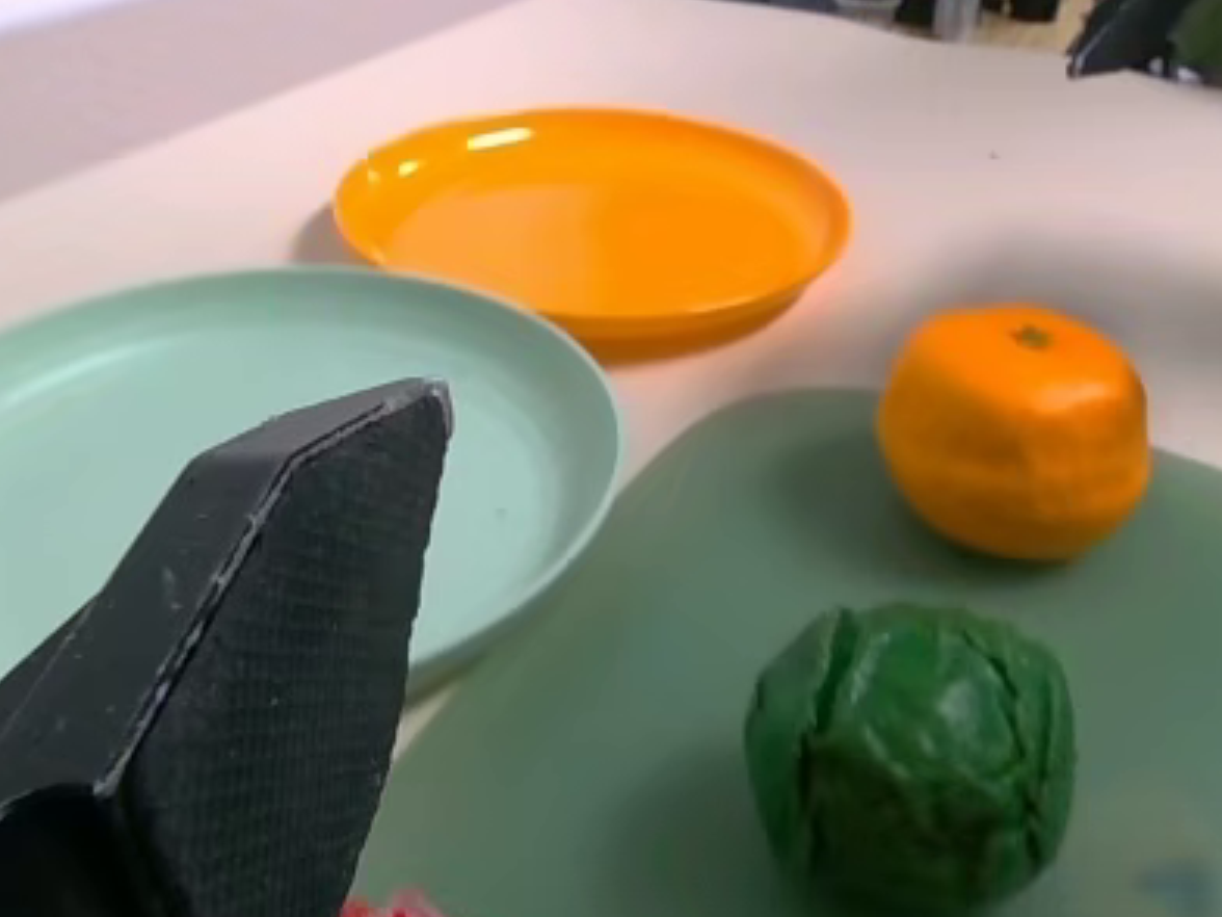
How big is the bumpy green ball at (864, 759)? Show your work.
Real size ≈ 5.9 cm
Opposite edges: (749, 759), (1073, 759)
Apparent size = 1073 - 749 = 324 px
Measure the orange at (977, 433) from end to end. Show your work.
Real size ≈ 6.7 cm
Opposite edges: (880, 433), (1145, 433)
Apparent size = 1145 - 880 = 265 px
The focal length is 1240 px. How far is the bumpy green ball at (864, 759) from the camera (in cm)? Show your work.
Depth = focal length · real size / apparent size = 1240 · 5.9 / 324 = 22.6 cm
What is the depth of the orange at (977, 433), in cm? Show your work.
Depth = focal length · real size / apparent size = 1240 · 6.7 / 265 = 31.4 cm
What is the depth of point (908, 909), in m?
0.229
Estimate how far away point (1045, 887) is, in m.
0.235
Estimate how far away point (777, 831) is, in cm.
21.5
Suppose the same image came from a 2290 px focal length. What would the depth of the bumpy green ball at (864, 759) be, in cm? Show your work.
Depth = focal length · real size / apparent size = 2290 · 5.9 / 324 = 41.7 cm
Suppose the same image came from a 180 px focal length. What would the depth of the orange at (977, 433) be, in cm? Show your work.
Depth = focal length · real size / apparent size = 180 · 6.7 / 265 = 4.6 cm
